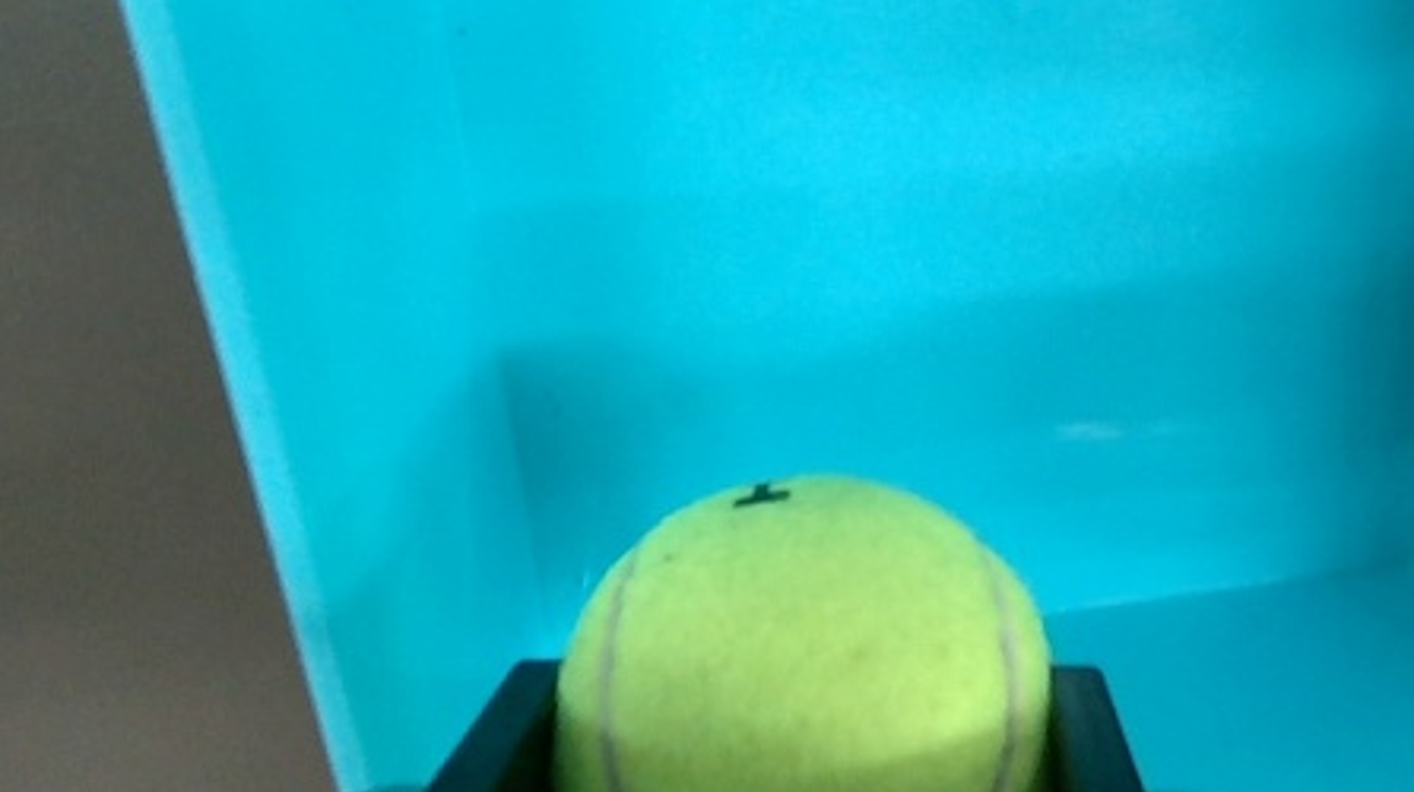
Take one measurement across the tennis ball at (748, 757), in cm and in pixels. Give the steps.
Actual span ~ 5.4 cm
Endpoints: (556, 757), (1044, 757)
Apparent span = 1044 - 556 = 488 px
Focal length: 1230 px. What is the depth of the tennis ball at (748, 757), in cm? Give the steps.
Depth = focal length * actual span / apparent span = 1230 * 5.4 / 488 = 13.6 cm
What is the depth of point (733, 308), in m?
0.257
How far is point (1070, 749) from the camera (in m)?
0.132
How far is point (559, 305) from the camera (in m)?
0.250
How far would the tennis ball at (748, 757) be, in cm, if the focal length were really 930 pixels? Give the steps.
Depth = focal length * actual span / apparent span = 930 * 5.4 / 488 = 10.3 cm
